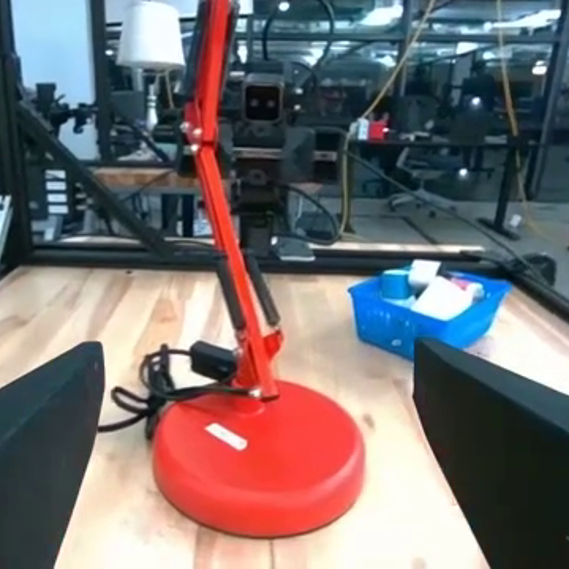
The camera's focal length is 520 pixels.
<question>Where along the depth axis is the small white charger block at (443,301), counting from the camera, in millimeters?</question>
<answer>497</answer>
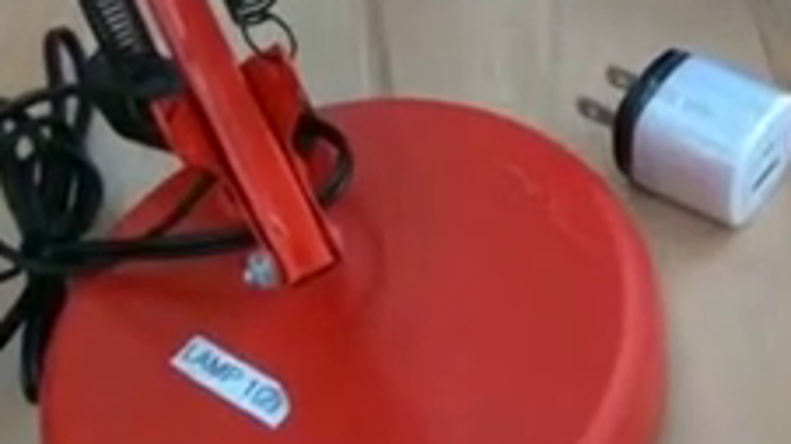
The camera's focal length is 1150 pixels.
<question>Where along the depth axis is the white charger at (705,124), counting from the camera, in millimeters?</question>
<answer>269</answer>
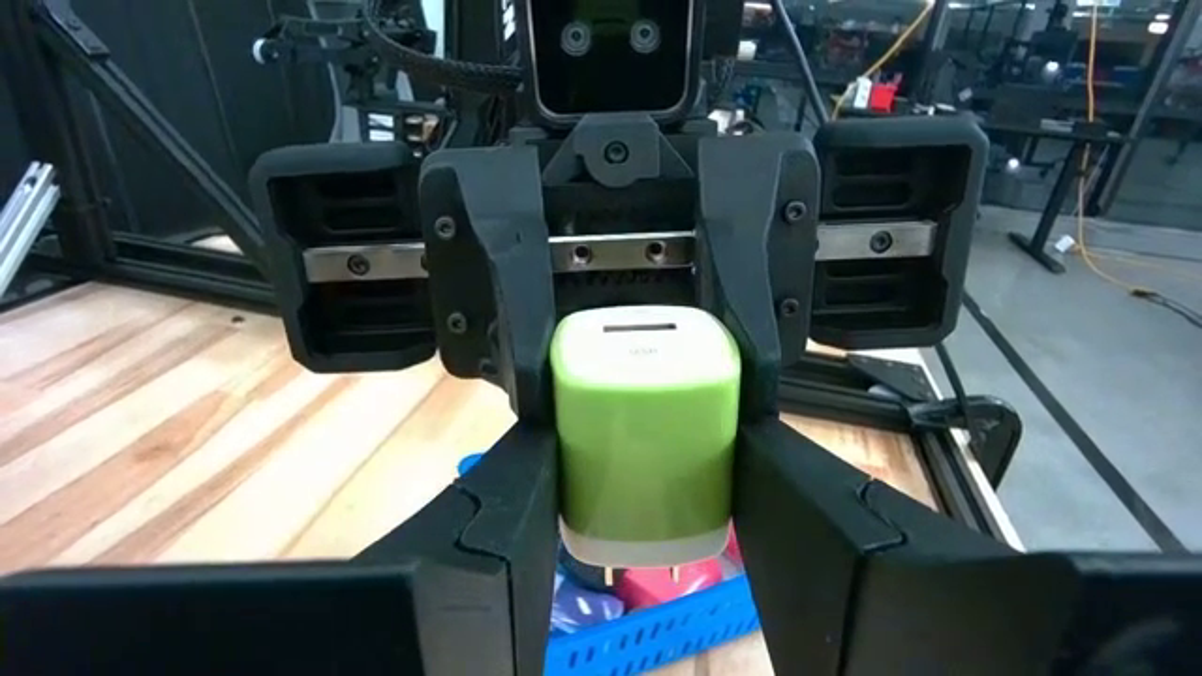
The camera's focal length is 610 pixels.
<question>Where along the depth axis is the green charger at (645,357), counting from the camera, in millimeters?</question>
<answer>95</answer>
